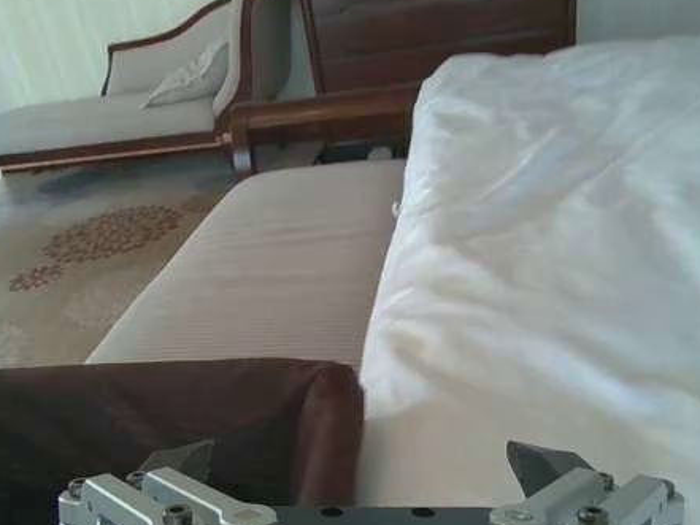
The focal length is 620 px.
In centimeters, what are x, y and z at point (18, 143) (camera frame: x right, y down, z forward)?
(-157.1, -56.2, 294.6)

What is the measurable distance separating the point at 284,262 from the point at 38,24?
10.363 ft

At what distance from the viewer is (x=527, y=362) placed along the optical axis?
385mm

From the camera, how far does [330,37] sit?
279.2 cm

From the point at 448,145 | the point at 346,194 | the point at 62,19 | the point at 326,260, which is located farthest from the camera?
the point at 62,19

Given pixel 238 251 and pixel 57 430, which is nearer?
pixel 57 430

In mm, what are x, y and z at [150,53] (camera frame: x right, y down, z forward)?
(-1024, -1068, 3244)

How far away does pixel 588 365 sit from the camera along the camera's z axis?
378 millimetres

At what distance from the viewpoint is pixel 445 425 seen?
32.6 cm

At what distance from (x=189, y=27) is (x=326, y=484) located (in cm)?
326.4

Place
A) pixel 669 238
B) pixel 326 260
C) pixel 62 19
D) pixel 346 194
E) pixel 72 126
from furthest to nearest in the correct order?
pixel 62 19 → pixel 72 126 → pixel 346 194 → pixel 326 260 → pixel 669 238

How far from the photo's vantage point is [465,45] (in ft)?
8.982

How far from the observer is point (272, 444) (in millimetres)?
376

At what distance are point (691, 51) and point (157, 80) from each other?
2714 millimetres

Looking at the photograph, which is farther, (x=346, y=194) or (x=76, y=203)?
(x=76, y=203)

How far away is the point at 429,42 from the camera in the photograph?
2.745m

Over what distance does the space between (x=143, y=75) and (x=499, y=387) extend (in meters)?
3.315

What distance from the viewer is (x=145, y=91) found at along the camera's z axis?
128.62 inches

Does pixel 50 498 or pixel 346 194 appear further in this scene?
pixel 346 194

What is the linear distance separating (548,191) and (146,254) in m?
1.928

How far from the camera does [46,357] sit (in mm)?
1730

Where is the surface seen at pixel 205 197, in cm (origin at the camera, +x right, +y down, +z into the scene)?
(-64.7, -28.7, 281.0)

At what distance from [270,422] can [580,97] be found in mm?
803
